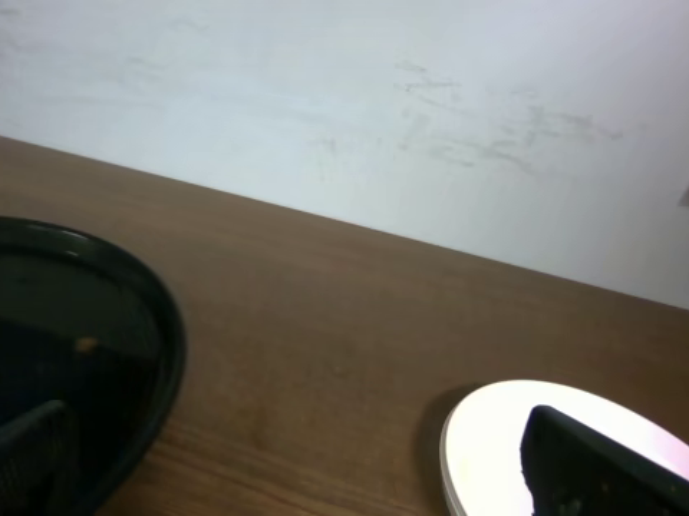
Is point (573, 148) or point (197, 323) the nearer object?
point (197, 323)

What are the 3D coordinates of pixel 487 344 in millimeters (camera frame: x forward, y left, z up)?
(455, -133, -82)

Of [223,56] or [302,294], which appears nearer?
[302,294]

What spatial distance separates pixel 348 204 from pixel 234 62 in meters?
0.234

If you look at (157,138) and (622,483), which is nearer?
(622,483)

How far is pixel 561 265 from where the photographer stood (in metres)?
0.642

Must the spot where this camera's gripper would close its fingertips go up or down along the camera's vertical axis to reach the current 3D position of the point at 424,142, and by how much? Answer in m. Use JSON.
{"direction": "up", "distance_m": 0.179}

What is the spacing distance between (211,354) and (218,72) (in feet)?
1.285

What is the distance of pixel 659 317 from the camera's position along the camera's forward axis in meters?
0.597

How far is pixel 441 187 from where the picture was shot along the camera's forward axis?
61.5cm

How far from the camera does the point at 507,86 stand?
0.557 metres

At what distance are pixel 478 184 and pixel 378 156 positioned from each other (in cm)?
13.1

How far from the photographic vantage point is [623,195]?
595 millimetres

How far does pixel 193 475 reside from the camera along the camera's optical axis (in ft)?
0.861

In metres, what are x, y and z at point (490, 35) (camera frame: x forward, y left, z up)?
(0.536, -0.161, 0.250)

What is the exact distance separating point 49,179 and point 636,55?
0.699 m

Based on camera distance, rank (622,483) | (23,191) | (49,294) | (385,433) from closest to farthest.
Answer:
(622,483) → (385,433) → (49,294) → (23,191)

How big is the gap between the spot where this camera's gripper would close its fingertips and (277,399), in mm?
249

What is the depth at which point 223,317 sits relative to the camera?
15.67 inches

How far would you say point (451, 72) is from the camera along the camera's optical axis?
556 mm

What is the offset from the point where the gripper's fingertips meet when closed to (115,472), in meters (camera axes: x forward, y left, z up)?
(0.138, 0.110, -0.079)

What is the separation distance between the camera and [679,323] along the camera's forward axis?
597 millimetres

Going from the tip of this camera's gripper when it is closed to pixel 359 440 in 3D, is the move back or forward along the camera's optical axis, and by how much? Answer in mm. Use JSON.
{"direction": "forward", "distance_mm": 221}

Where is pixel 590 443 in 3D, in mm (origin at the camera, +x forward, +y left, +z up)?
(79, -40, -30)

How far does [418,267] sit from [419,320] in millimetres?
118

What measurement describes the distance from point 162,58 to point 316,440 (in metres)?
0.515

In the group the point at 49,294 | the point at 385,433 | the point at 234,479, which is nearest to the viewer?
the point at 234,479
